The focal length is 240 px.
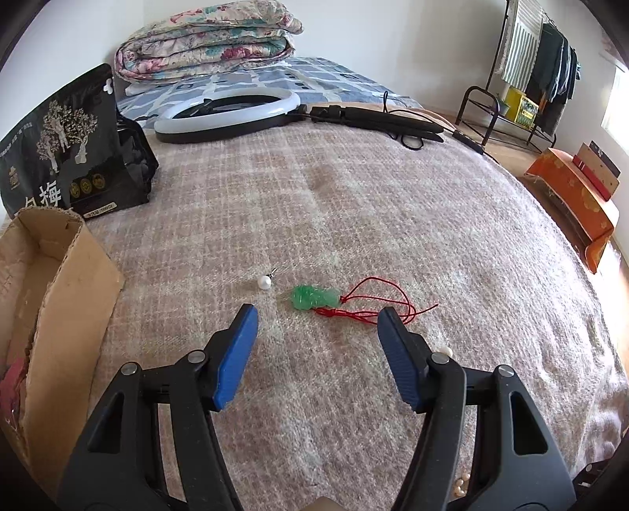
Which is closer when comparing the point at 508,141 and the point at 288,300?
the point at 288,300

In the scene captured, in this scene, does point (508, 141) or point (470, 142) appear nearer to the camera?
point (470, 142)

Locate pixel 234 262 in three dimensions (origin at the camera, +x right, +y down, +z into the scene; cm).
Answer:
(-5.6, 1.0, 16.1)

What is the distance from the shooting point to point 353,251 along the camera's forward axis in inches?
6.92

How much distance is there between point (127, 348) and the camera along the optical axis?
0.110 metres

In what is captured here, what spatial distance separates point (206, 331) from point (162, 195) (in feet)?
0.503

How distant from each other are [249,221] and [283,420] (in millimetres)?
144

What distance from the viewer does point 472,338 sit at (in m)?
0.134

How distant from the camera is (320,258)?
16.9 cm

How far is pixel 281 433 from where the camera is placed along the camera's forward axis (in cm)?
9.6

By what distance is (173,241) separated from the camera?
0.168 metres

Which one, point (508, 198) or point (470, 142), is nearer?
point (508, 198)

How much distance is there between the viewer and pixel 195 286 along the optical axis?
0.146 meters

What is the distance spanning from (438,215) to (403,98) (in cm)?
52.9

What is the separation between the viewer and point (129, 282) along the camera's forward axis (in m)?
0.140

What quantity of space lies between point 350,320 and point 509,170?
1637mm

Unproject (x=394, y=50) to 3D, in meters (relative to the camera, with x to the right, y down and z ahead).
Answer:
(0.528, -1.316, 1.151)
